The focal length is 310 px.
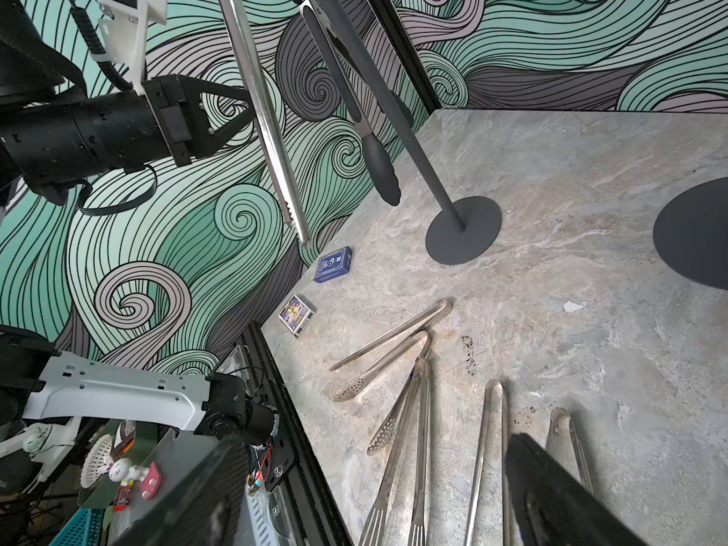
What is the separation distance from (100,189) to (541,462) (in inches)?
30.26

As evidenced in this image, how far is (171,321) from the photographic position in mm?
736

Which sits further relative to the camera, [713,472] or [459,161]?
[459,161]

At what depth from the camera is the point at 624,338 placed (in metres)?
0.347

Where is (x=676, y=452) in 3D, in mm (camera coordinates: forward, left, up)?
(281, -283, -152)

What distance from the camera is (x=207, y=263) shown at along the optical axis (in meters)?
0.734

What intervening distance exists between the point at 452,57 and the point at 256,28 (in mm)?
420

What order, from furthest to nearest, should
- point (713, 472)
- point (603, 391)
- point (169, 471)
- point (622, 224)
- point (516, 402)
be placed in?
1. point (169, 471)
2. point (622, 224)
3. point (516, 402)
4. point (603, 391)
5. point (713, 472)

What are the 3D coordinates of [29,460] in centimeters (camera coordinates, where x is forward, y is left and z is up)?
(107.1, 111.3, -58.2)

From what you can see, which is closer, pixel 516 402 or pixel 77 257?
pixel 516 402

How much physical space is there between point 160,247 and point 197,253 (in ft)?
0.227

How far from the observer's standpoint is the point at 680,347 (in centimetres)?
31.6

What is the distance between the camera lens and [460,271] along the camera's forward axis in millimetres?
523

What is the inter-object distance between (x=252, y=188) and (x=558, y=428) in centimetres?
69.7

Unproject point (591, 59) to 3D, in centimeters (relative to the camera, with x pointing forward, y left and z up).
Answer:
(49.4, -36.1, 31.7)

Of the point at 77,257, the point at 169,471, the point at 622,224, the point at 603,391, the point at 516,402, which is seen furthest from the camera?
the point at 169,471

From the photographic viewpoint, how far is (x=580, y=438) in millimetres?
326

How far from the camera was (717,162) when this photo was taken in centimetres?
38.3

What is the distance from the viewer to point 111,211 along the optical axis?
58.5 cm

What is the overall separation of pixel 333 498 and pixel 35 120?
50.6 centimetres

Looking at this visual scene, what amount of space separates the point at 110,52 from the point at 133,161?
0.083 meters

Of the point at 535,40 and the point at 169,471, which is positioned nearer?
the point at 535,40

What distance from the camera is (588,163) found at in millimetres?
488
